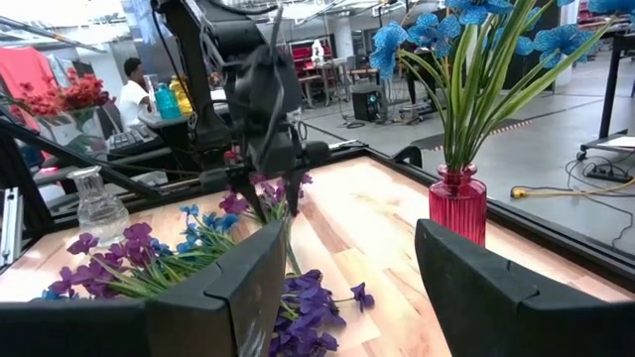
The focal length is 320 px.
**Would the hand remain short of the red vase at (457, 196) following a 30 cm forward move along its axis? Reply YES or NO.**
NO

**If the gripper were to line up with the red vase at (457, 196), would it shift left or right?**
right

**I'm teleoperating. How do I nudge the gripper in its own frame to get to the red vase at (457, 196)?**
11.1 cm right / 5.9 cm down / 17.1 cm forward

